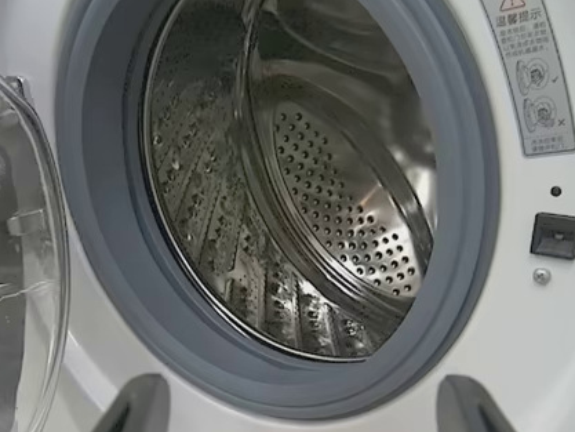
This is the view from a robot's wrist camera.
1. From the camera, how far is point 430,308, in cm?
37.7
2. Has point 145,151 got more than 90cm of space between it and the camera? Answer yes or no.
No.
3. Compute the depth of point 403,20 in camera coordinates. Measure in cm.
34.3
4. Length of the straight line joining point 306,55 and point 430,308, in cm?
40.6
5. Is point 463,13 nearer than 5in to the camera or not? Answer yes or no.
No.
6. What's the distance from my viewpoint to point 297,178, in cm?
75.7
